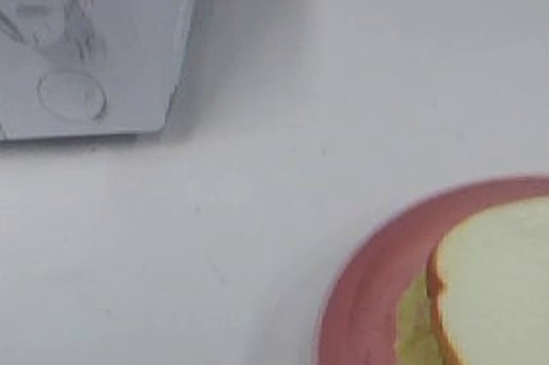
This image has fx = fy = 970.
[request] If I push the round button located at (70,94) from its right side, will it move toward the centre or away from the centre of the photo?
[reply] away from the centre
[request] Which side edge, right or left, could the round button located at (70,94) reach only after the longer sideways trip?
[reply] right
